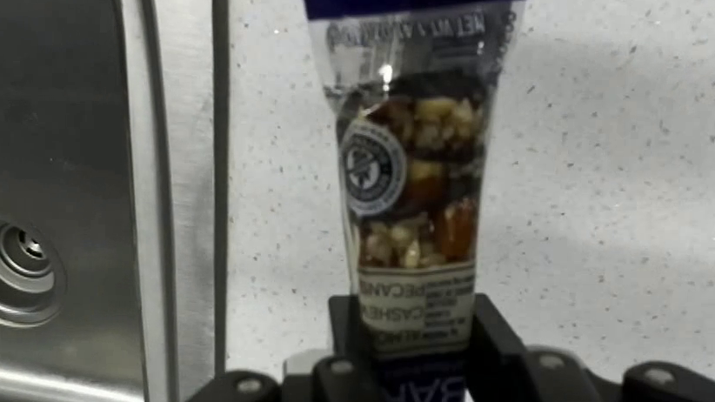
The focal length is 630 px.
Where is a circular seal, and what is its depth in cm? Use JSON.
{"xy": [371, 154], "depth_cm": 13.0}
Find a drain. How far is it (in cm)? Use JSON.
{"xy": [0, 264], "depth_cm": 56.8}
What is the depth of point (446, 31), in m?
0.118
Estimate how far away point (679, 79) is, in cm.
25.7
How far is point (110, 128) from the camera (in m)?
0.451
